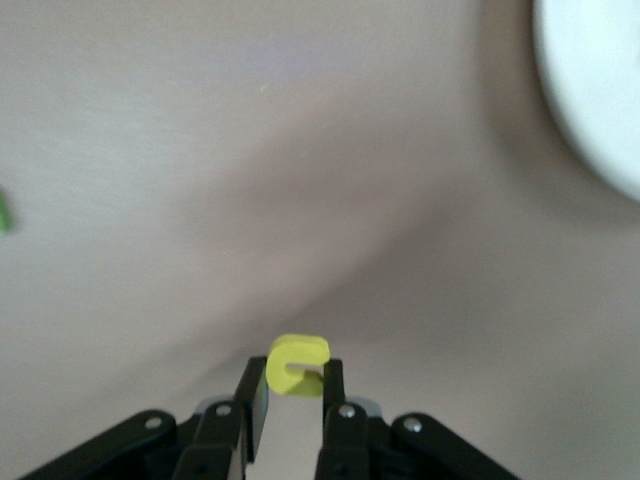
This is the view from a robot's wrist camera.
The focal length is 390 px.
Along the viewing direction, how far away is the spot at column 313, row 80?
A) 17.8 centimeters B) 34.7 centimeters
A
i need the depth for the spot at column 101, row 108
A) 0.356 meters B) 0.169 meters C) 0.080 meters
B
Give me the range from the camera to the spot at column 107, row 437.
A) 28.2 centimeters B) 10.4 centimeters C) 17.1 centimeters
B
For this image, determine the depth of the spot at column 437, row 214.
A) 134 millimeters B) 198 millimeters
B
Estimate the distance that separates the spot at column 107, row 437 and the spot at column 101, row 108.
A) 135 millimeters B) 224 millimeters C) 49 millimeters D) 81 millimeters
A
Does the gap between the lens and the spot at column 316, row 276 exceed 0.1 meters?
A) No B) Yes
B
